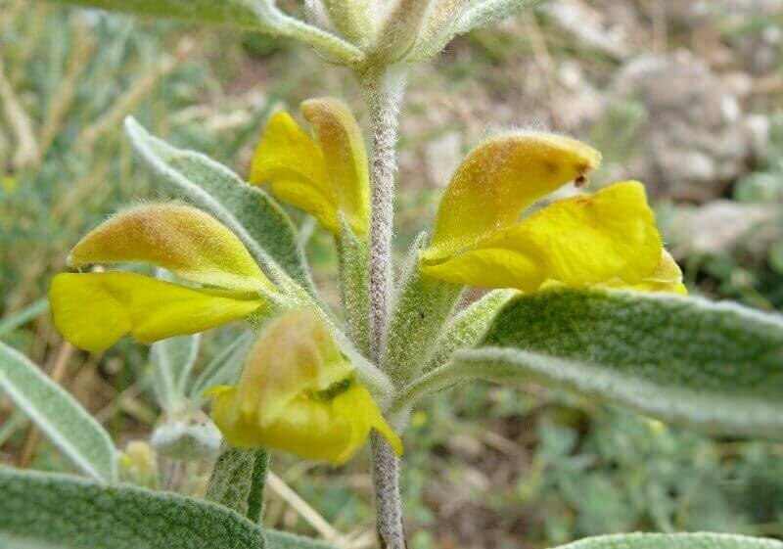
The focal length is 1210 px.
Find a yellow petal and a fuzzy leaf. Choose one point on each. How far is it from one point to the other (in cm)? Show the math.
Yellow petal: pixel (565, 246), depth ~ 13.6 cm
Fuzzy leaf: pixel (227, 203), depth ~ 17.9 cm
Difference across the image ~ 4.4 cm
Depth difference = 17.9 - 13.6 = 4.3 cm
Total distance = sqrt(difference across the image**2 + depth difference**2) = sqrt(4.4**2 + 4.3**2) = 6.2 cm
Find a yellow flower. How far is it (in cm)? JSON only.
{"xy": [546, 232], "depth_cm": 13.8}
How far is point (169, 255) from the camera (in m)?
0.15
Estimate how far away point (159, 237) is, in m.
0.15
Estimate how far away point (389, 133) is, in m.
0.16
